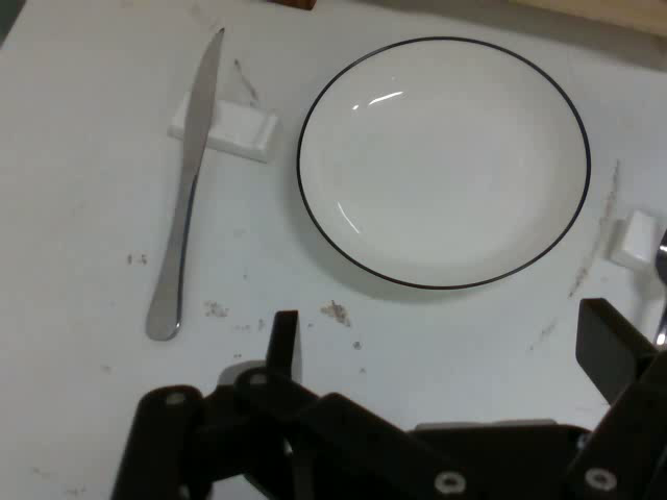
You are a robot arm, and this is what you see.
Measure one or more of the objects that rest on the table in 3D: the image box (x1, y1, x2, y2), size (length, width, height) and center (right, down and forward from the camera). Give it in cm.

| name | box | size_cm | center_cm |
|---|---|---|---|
| white plate | [297, 38, 590, 289] | [18.0, 16.7, 3.4] | [7.0, -5.7, 41.5] |

